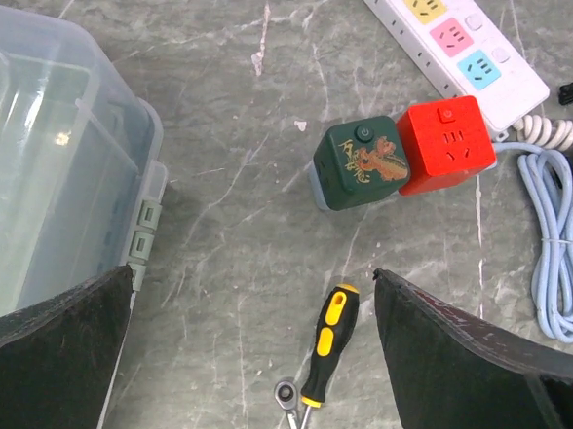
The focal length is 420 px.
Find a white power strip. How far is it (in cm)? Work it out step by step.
Pixel: (460, 51)
Endpoints: (421, 70), (485, 15)
Size in the image = √((485 - 421)² + (70 - 15)²) = 84 px
True size ≈ 8.2 cm
Distance = focal length × true size / size in the image = 420 × 8.2 / 84 = 41.0 cm
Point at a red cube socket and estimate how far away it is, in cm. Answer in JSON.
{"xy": [440, 126], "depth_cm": 32.5}
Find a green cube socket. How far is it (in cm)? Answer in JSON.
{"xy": [360, 162], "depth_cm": 31.3}
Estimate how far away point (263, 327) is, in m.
0.37
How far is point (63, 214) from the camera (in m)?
0.18
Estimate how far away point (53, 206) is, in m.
0.17
